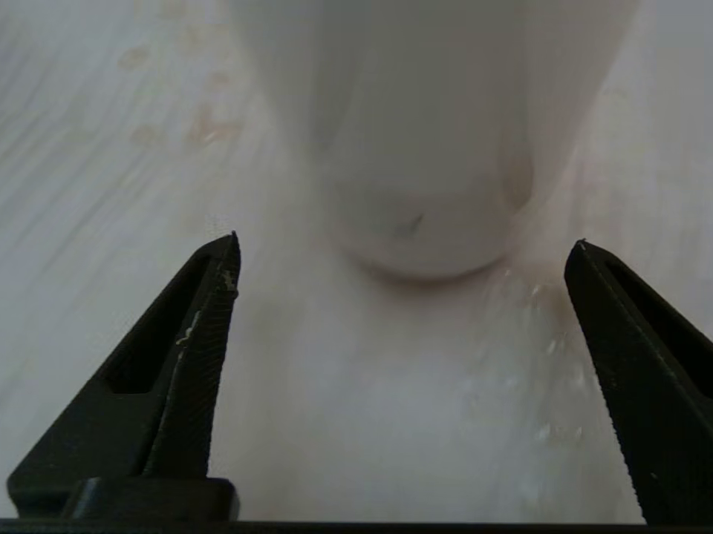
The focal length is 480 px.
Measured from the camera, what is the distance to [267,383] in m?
0.134

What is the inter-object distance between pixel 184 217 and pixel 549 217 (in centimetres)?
11.8

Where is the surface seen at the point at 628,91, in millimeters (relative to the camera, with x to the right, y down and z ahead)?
(95, -61, 162)

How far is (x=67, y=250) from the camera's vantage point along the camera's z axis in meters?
0.160

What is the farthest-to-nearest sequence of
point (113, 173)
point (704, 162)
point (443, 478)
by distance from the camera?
point (113, 173) → point (704, 162) → point (443, 478)

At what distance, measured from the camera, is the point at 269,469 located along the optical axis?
124mm

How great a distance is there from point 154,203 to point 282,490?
0.102m

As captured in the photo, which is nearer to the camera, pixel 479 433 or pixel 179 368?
pixel 179 368

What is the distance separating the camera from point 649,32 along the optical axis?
0.172m

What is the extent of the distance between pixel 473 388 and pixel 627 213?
0.239 feet

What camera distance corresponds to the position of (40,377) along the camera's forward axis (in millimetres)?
143

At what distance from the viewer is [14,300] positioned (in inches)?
6.09

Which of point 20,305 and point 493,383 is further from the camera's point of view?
point 20,305

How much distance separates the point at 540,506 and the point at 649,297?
0.057 m

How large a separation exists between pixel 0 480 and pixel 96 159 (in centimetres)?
10.7

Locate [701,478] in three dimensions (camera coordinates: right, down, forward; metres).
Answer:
(0.050, 0.031, 0.067)

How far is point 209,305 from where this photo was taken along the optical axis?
0.094 m

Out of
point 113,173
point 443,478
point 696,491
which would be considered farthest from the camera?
point 113,173

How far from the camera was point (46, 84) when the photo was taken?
193 mm

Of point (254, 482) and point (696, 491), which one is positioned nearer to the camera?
point (696, 491)

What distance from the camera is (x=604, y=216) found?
0.143m

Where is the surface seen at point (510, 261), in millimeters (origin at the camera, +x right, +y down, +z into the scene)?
(46, -2, 140)

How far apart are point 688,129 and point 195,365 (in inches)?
6.54
